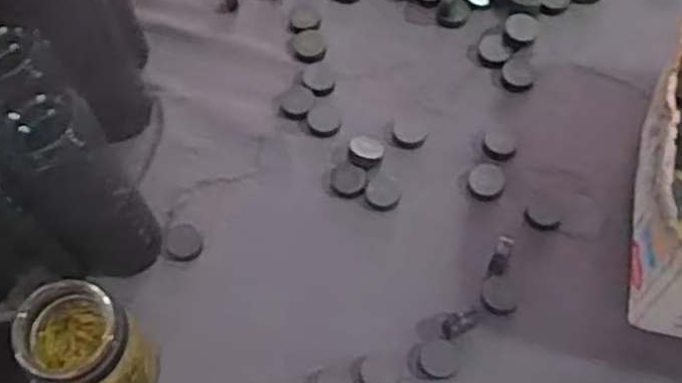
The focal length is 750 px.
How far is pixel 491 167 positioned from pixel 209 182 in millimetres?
267

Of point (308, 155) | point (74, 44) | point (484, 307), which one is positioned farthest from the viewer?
point (308, 155)

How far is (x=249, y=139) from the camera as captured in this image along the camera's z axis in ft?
2.452

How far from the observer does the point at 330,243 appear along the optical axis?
693 mm

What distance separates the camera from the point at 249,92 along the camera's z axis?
0.773m

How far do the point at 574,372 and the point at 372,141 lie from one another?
276 millimetres

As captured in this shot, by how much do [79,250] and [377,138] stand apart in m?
0.298

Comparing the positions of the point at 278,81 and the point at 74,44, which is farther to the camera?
the point at 278,81

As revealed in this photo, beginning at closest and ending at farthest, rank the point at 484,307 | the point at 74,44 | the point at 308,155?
the point at 74,44 < the point at 484,307 < the point at 308,155

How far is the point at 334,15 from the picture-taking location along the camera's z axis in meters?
0.815

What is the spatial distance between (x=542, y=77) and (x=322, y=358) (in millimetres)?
367

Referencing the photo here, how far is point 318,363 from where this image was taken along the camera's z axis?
2.098ft

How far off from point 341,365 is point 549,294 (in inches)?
7.53

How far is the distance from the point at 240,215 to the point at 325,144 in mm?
110

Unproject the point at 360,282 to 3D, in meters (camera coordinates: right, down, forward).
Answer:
(0.017, 0.081, 0.672)

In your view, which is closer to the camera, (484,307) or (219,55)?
(484,307)

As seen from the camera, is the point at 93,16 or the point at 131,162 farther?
the point at 131,162

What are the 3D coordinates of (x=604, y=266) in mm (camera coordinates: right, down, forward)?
(230, 66, 669)

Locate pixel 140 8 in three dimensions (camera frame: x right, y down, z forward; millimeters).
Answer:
(-214, -195, 804)

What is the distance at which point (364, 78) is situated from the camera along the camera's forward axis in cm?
77.4

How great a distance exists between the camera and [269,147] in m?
0.744

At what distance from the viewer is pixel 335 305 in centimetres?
66.2

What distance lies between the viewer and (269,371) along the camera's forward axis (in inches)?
24.98
